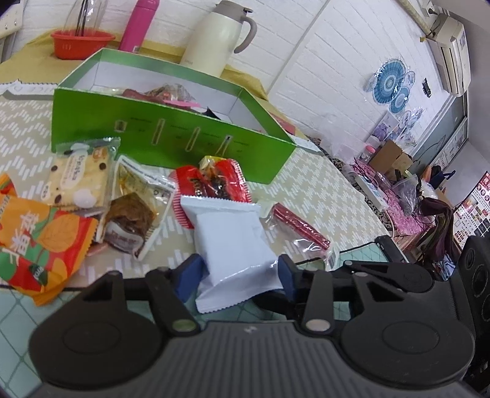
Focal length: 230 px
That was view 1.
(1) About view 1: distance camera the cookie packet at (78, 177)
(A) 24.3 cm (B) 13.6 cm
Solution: B
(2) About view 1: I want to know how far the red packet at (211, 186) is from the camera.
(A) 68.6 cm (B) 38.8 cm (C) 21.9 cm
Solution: C
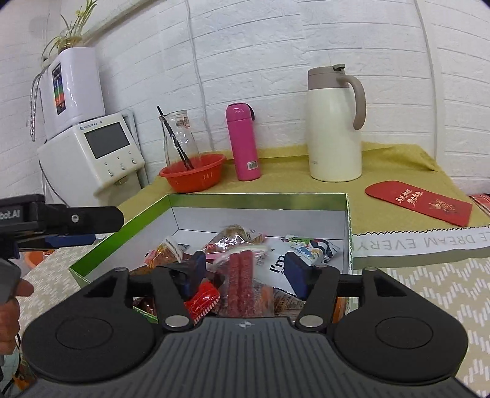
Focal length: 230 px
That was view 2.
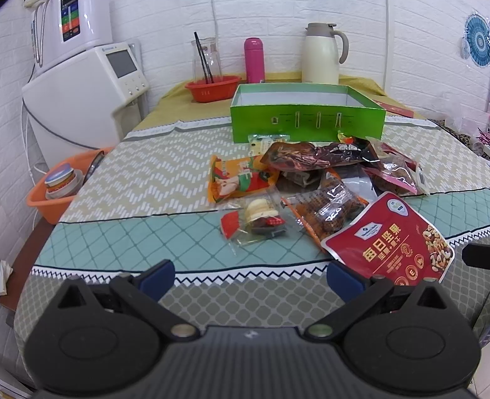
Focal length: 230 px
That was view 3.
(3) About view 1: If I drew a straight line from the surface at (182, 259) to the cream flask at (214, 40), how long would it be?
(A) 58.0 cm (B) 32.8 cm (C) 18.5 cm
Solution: A
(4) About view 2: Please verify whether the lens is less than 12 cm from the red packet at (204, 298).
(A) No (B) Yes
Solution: A
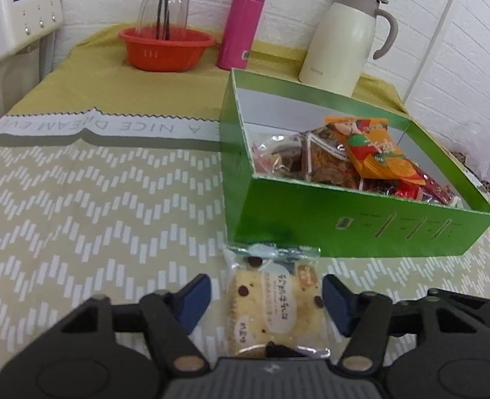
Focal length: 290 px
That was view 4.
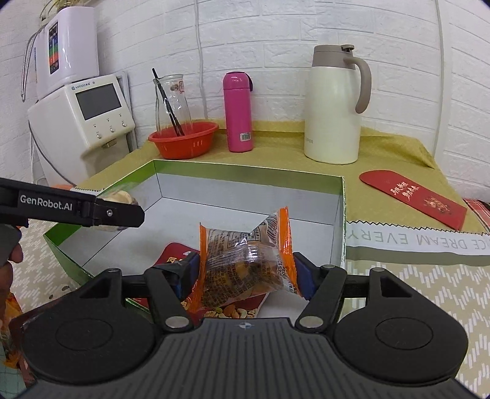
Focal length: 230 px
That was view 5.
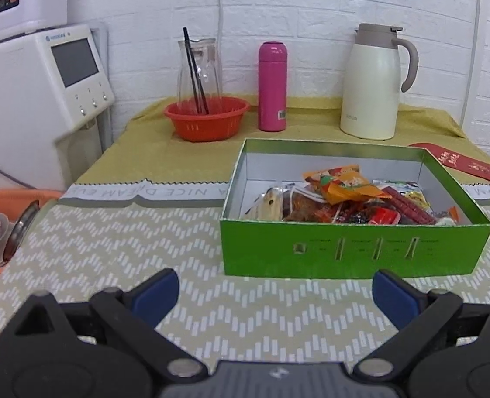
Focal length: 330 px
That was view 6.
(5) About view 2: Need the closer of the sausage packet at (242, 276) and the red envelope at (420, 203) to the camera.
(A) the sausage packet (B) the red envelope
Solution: A
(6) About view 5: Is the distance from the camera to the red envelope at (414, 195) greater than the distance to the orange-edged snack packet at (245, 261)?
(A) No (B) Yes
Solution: B
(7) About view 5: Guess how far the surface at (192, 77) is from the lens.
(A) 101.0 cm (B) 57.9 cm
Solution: B
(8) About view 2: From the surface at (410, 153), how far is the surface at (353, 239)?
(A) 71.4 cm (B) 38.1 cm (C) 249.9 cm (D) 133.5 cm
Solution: B
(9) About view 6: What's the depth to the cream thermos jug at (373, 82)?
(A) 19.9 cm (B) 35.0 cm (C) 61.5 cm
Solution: C
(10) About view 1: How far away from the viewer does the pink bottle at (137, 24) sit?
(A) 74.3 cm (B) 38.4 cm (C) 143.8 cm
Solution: B
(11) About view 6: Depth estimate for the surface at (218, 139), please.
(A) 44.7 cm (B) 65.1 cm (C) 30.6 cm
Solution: B
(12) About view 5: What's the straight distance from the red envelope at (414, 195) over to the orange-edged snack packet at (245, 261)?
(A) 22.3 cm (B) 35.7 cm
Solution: B
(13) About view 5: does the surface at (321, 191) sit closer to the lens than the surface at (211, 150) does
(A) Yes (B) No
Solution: A
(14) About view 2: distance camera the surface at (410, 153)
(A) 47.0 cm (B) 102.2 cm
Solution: A
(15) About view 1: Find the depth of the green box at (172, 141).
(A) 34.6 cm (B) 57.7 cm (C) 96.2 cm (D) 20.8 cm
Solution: D
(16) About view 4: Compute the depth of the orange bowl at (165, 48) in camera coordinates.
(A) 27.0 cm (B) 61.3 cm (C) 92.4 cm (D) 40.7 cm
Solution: D
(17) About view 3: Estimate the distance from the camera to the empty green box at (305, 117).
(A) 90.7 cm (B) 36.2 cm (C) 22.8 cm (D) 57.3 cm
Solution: B
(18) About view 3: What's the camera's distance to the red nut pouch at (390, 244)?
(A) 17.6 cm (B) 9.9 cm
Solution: A
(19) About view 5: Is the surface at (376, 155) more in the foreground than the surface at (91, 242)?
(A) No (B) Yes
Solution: A
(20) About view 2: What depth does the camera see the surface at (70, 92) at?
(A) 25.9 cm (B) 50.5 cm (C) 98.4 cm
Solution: B
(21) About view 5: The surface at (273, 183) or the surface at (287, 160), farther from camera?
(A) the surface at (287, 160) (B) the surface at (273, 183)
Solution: A
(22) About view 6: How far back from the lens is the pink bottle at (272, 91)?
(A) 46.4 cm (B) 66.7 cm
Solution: B
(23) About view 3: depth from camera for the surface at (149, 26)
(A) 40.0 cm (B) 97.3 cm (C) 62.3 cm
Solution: C
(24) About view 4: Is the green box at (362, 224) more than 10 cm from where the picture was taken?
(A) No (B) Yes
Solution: B
